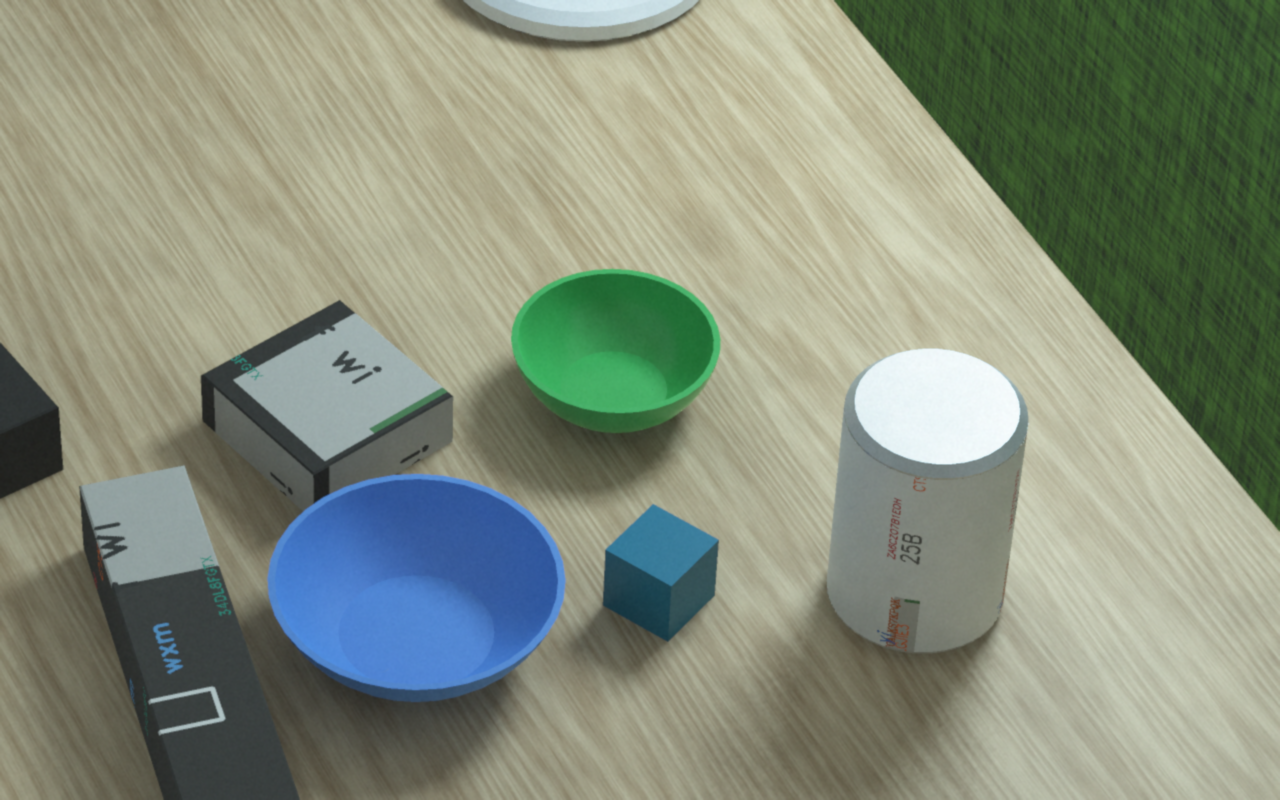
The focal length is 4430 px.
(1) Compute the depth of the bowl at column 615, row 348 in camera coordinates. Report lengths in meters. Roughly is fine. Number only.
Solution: 1.9
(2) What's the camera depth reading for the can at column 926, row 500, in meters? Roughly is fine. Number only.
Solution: 1.8
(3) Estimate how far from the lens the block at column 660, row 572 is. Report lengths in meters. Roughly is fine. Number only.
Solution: 1.8
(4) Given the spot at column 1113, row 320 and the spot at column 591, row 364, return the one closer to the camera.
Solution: spot at column 591, row 364
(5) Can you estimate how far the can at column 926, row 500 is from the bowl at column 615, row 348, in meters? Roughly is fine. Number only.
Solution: 0.2
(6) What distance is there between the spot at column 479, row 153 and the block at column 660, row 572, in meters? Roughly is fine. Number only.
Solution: 0.3
